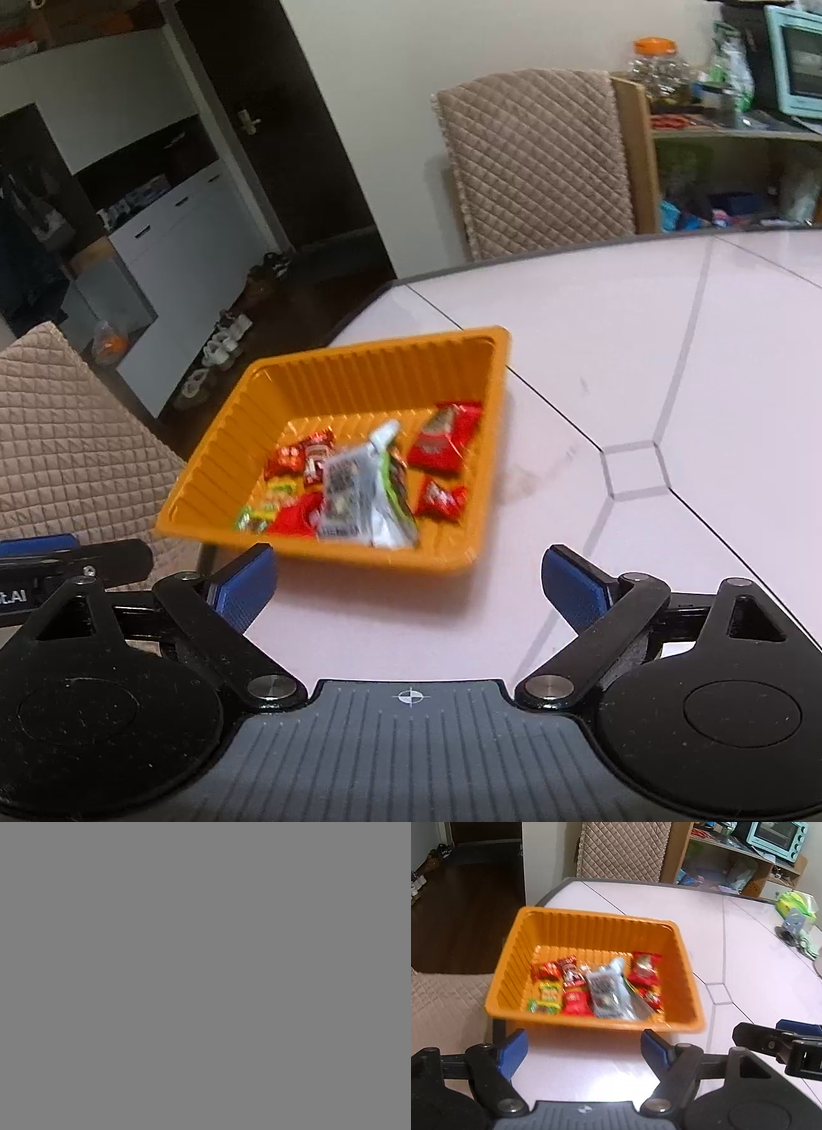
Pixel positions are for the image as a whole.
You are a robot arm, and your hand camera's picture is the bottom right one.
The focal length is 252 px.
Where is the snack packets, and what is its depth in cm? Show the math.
Pixel: (591, 988)
Endpoints: (590, 998), (627, 988)
Size in the image = √((627 - 590)² + (998 - 988)²) = 38 px
Actual size ≈ 5.7 cm
Distance = focal length · actual size / size in the image = 252 · 5.7 / 38 = 37.8 cm
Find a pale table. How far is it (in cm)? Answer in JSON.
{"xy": [742, 948], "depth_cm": 51.2}
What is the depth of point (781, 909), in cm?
65.7
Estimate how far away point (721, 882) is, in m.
1.29
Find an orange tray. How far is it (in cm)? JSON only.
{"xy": [557, 927], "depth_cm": 42.8}
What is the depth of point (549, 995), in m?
0.36
